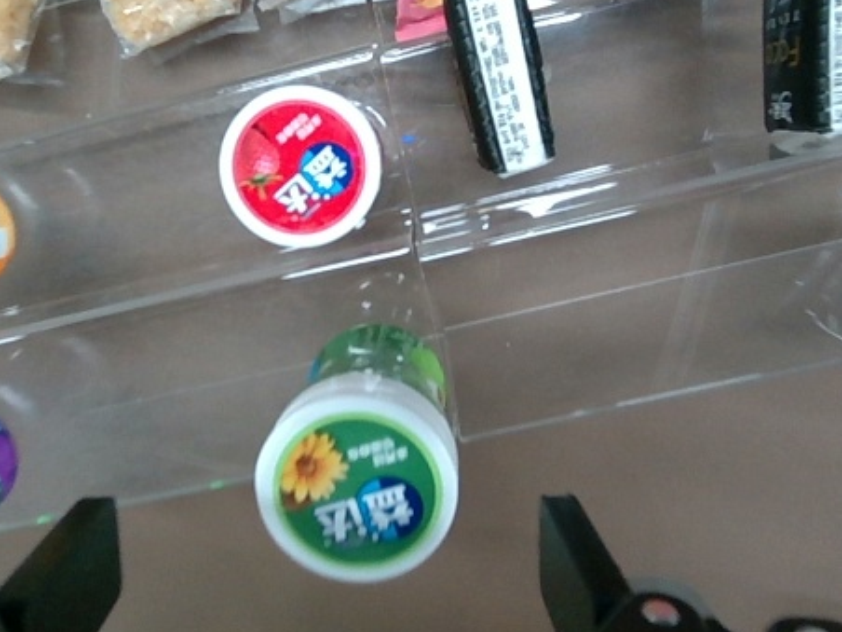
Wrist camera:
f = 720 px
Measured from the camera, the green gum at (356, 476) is 19.0 centimeters away.
